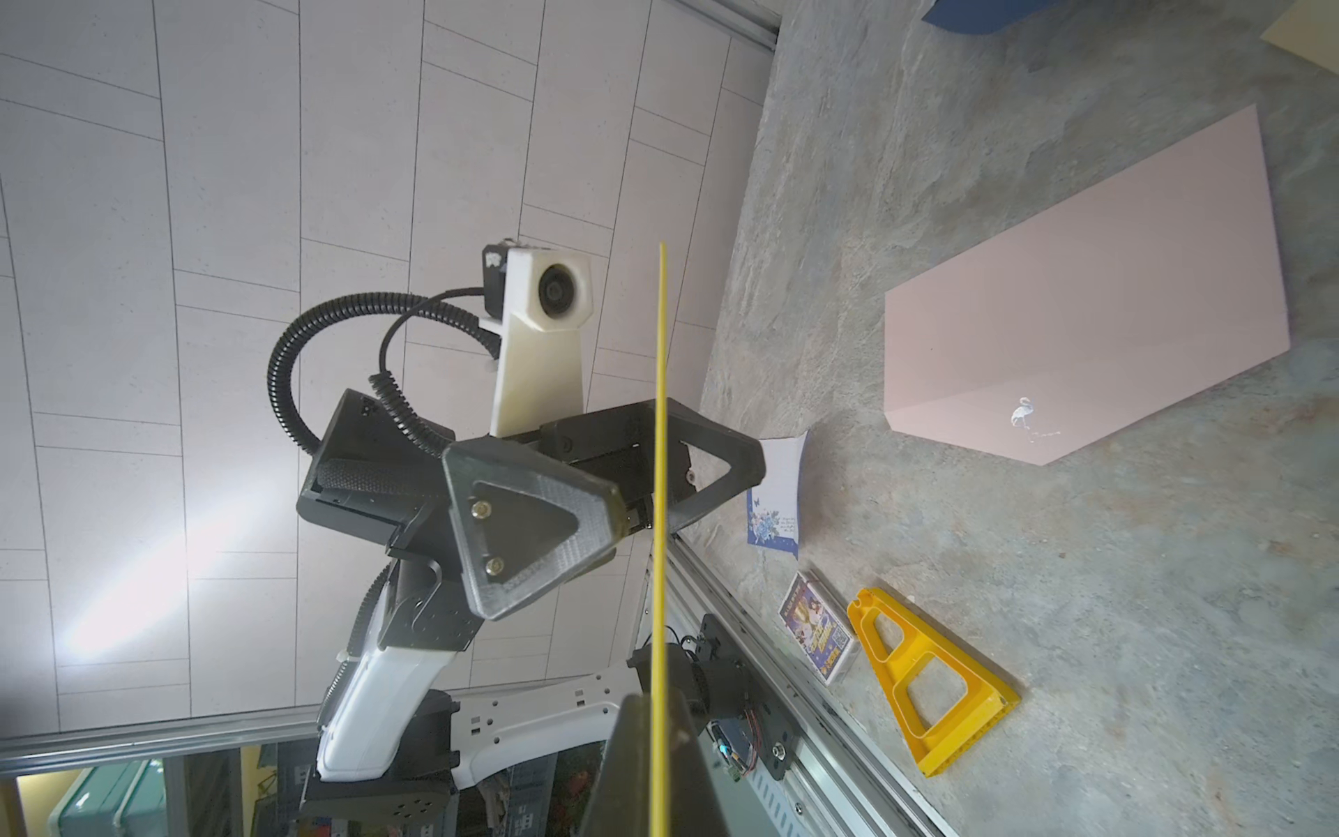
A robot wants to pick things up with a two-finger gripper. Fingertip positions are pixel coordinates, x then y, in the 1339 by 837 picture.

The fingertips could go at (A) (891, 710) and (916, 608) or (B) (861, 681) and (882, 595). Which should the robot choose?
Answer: A

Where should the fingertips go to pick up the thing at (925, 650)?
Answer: [[888, 633], [925, 701]]

